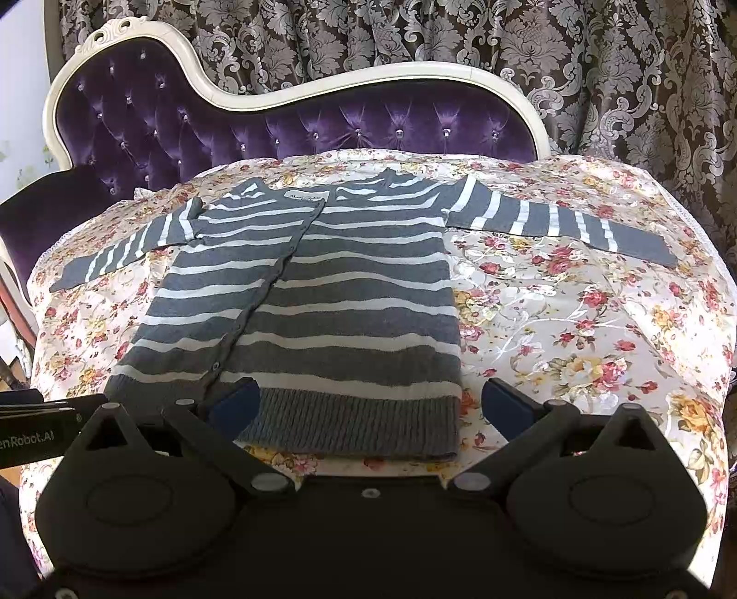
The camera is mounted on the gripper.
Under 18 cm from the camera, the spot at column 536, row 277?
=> Nope.
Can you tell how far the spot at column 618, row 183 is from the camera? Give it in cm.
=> The camera sees the spot at column 618, row 183 at a depth of 50.4 cm.
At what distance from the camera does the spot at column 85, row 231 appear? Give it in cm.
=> In camera coordinates, the spot at column 85, row 231 has a depth of 58.2 cm.
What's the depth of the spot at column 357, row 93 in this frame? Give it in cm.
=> The spot at column 357, row 93 sits 62.1 cm from the camera.
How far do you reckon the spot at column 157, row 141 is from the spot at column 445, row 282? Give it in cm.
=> Measured in 3D, the distance from the spot at column 157, row 141 to the spot at column 445, row 282 is 82.9 cm.
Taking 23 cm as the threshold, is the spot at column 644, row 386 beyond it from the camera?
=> Nope.
